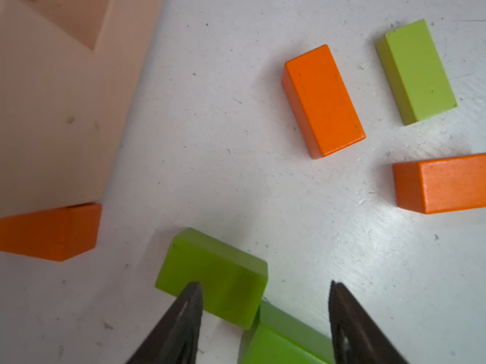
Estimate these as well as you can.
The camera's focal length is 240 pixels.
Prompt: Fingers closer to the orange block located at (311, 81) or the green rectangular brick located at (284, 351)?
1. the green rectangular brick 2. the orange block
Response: 1

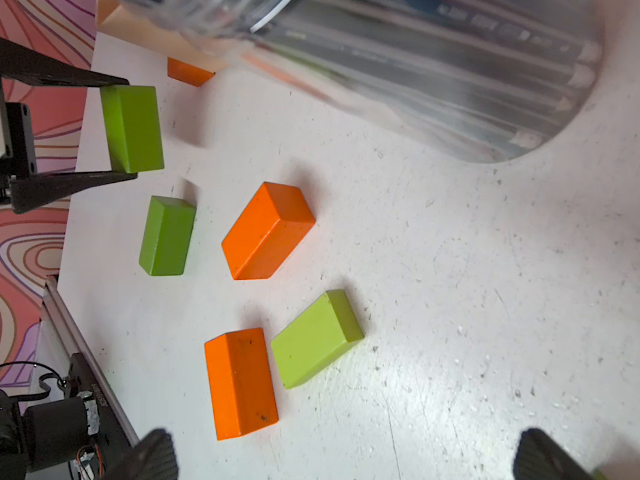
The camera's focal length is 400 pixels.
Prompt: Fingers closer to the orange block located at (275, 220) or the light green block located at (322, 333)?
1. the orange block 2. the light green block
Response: 2

